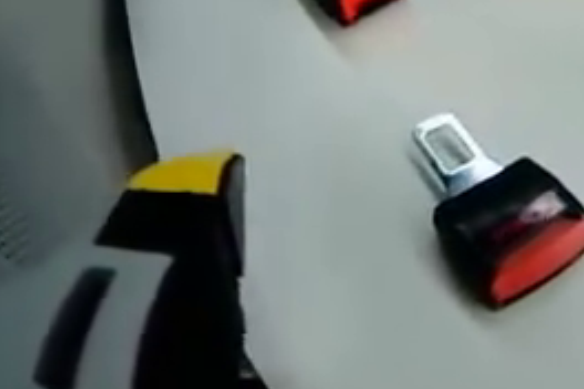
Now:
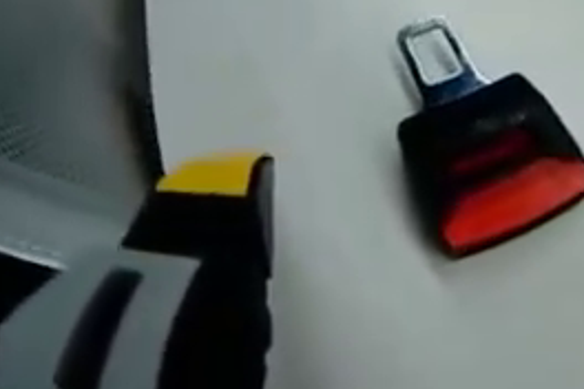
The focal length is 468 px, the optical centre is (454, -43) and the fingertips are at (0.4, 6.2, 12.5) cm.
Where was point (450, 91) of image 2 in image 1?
[468, 178]
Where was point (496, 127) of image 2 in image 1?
[516, 200]
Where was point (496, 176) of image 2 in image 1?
[522, 238]
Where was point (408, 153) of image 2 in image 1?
[442, 233]
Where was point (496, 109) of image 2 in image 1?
[512, 187]
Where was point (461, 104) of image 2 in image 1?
[481, 188]
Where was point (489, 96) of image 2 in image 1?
[504, 177]
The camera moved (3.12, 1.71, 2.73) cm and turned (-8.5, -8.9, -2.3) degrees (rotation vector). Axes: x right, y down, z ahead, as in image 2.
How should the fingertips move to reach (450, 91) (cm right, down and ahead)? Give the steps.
Same point in image 1: (468, 178)
Lens distortion: large, but it mostly cancels out here
With the camera's turn undone = (468, 178) rotated by (8.5, 8.9, 2.3) degrees = (532, 102)
Shift in x = 532 - 450 = 82 px
Pixels from centre = 532 - 454 = 78 px
Depth = (focal length · move right - pixels from centre · move ahead) / shift = (468 · 3.12 - 78 · 2.73) / 82 = (1460.16 - 212.94) / 82 = 1247.22 / 82 = 15.2 cm
Right of the camera ≈ -0.1 cm
Down from the camera ≈ 4.5 cm
From the fingertips = (right, down, depth) - fingertips = (-0.1, 4.5, 15.2) - (0.4, 6.2, 12.5) = (-0.5, -1.7, 2.7) cm
Would closing now pinch that exact spot? no
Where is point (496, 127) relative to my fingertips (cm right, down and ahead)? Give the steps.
Same point in image 1: (516, 200)
Lens distortion: large, but it mostly cancels out here
With the camera's turn undone = (516, 200) rotated by (8.5, 8.9, 2.3) degrees = (577, 127)
Shift in x = 577 - 496 = 81 px
Pixels from centre = 577 - 454 = 123 px
Depth = (focal length · move right - pixels from centre · move ahead) / shift = (468 · 3.12 - 123 · 2.73) / 81 = (1460.16 - 335.79) / 81 = 1124.37 / 81 = 13.9 cm
Right of the camera ≈ 1.3 cm
Down from the camera ≈ 5.3 cm
From the fingertips = (right, down, depth) - fingertips = (1.3, 5.3, 13.9) - (0.4, 6.2, 12.5) = (0.9, -0.9, 1.4) cm
Would closing now pinch that exact spot? maybe
